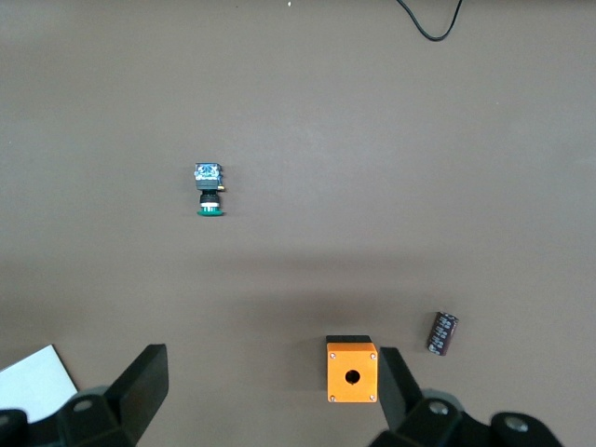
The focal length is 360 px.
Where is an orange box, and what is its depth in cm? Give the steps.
Location: (352, 356)
Opposite edges: (352, 336), (352, 401)
Size in the image = 401 − 336 = 65 px
True size ≈ 9.5 cm
Depth = focal length × true size ÷ size in the image = 360 × 9.5 ÷ 65 = 52.6 cm
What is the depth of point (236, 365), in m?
0.592
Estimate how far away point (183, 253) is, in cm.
57.9
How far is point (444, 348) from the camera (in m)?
0.553
